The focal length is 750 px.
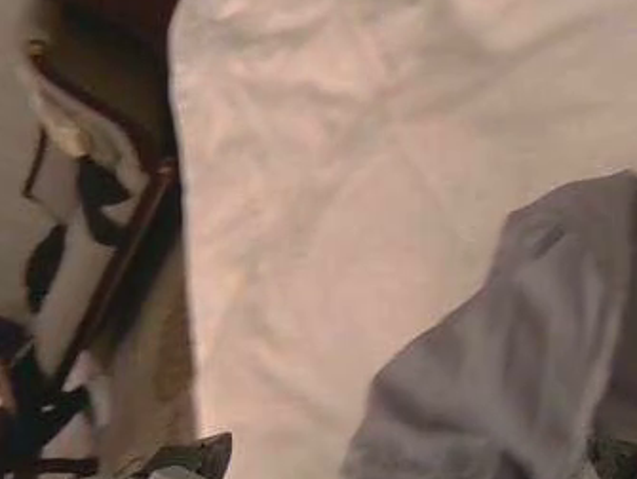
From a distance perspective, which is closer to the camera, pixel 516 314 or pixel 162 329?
pixel 516 314

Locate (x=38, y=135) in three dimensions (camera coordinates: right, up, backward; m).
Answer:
(-1.357, 0.503, -3.765)

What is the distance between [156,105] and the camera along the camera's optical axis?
318.0 centimetres

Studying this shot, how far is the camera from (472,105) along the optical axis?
49.2cm

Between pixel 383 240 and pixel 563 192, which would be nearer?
pixel 563 192

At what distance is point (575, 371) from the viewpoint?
292mm

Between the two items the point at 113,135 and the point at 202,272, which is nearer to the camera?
the point at 202,272

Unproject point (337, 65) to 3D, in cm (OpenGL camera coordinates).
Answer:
(2.0, 16.6, -72.3)

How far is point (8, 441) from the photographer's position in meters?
3.611

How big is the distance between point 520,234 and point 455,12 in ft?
0.872

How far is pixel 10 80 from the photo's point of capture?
356.4 centimetres

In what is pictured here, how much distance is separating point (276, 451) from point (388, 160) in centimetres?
25.1

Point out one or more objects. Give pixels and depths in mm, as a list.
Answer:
- shirt [508,360]: 324 mm

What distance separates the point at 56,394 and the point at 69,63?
167.4 cm

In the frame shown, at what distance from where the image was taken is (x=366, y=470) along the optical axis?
39.7cm

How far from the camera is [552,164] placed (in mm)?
422

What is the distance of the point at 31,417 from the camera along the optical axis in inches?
141.15

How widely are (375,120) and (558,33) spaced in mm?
175
